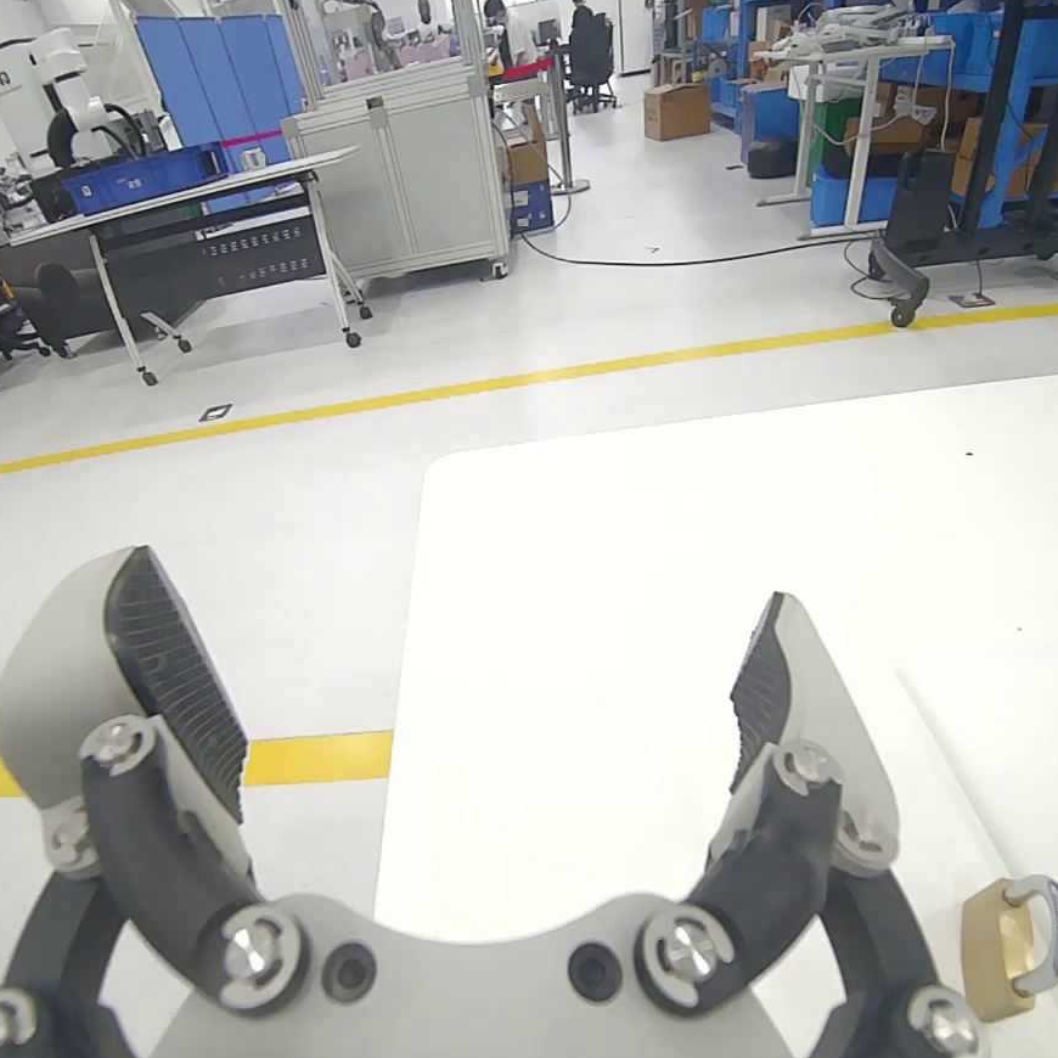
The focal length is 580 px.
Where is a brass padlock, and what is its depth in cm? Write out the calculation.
Pixel: (1001, 955)
Edges: (1013, 880), (1025, 1010)
Apparent size = sqrt((1025 - 1013)^2 + (1010 - 880)^2) = 131 px
Physical size: about 4.4 cm
Distance from the camera = focal length * physical size / apparent size = 580 * 4.4 / 131 = 19.5 cm
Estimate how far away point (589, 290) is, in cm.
251.5
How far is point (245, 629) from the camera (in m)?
1.426
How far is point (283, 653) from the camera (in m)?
1.348
